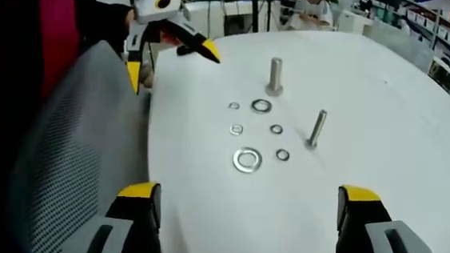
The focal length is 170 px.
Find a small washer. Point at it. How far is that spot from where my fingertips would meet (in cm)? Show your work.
Where the fingertips would meet: pixel (247, 190), depth ~ 12.5 cm
Small washer: pixel (260, 106), depth ~ 28.6 cm
Ahead = object depth - fingertip depth = 28.6 - 12.5 = 16.1 cm
Right of the fingertips ~ 2.8 cm
Down from the fingertips ~ -7.4 cm
Straight-line distance = sqrt(ahead**2 + right**2 + down**2) = sqrt(16.1**2 + 2.8**2 + (-7.4)**2) = 17.9 cm
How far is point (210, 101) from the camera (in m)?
0.299
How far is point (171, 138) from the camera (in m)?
0.236
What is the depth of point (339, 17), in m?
2.090
